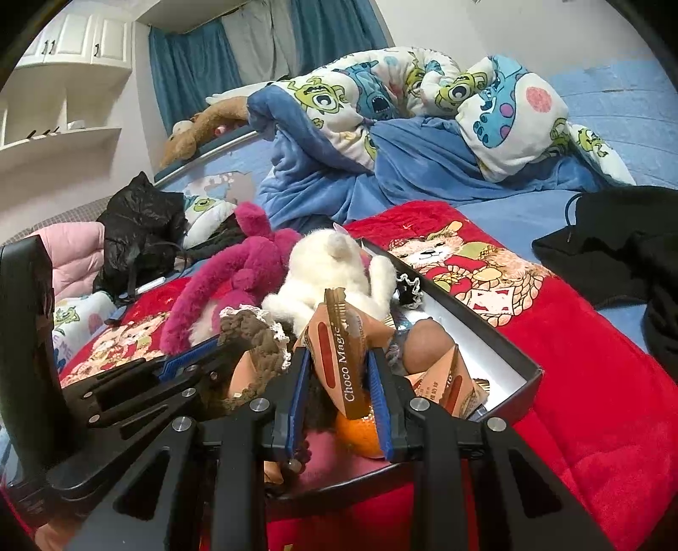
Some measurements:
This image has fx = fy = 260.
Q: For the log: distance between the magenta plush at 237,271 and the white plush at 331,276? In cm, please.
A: 10.9 centimeters.
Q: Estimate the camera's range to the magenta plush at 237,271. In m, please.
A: 0.230 meters.
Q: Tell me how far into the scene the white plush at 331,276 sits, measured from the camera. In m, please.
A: 0.166 meters.
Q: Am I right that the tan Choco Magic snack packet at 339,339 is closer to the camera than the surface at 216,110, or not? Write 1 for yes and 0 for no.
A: 1
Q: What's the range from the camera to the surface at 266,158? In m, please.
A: 1.106 meters.
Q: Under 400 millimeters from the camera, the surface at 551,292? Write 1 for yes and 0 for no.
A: 1
